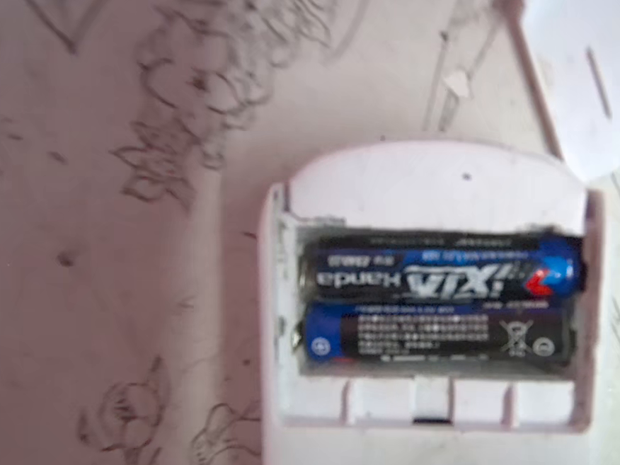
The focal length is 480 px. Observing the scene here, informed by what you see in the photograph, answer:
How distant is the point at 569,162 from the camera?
0.094 meters

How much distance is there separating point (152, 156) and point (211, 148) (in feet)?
0.041

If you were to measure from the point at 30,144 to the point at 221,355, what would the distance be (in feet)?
0.185

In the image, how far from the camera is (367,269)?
0.074m

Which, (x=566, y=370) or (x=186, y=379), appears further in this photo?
(x=186, y=379)

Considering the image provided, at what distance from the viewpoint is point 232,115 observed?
110mm

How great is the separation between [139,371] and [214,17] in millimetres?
73

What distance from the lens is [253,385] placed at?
11.1 cm

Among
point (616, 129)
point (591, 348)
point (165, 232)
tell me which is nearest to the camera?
point (591, 348)

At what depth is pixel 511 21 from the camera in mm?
97

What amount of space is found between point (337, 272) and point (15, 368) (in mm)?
85

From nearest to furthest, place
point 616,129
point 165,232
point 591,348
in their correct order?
point 591,348
point 616,129
point 165,232

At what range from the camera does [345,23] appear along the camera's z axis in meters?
0.104

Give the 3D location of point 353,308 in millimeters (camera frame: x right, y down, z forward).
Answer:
(7, 11, 76)

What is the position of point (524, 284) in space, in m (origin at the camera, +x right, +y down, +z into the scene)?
(0.033, 0.007, 0.068)

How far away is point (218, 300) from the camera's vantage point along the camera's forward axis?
112mm

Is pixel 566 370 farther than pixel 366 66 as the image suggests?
No

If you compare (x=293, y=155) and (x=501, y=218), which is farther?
(x=293, y=155)

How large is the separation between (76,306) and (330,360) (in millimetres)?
67

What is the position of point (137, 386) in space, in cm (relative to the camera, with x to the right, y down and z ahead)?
(-3.7, 3.3, 11.7)

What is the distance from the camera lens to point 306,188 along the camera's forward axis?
0.076 meters

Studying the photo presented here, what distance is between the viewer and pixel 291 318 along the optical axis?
0.078m

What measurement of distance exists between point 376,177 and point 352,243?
1.0 cm
